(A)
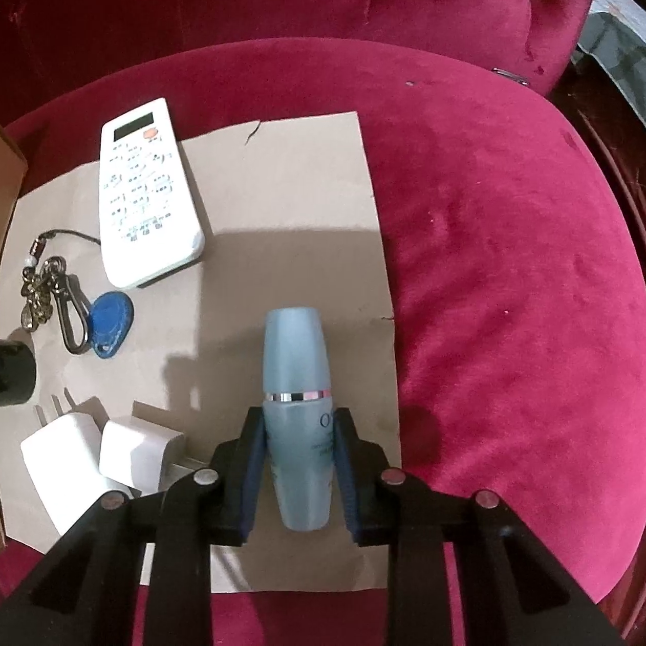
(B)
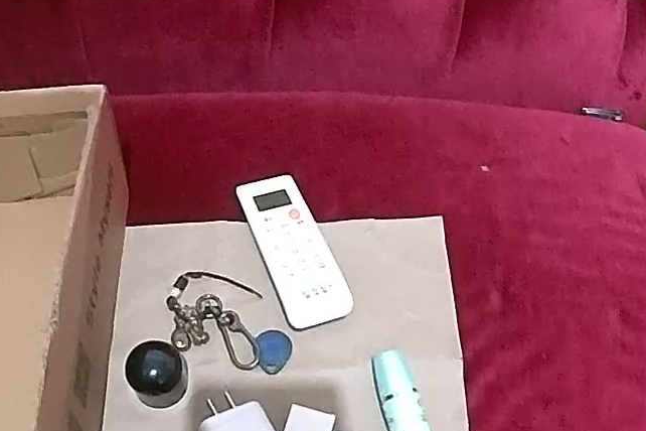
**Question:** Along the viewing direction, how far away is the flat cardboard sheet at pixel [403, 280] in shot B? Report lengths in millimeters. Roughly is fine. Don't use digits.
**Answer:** four hundred fifty millimetres

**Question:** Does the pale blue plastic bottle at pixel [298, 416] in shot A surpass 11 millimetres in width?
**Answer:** yep

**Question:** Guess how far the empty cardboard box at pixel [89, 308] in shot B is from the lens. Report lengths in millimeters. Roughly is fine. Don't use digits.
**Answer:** three hundred eighty millimetres

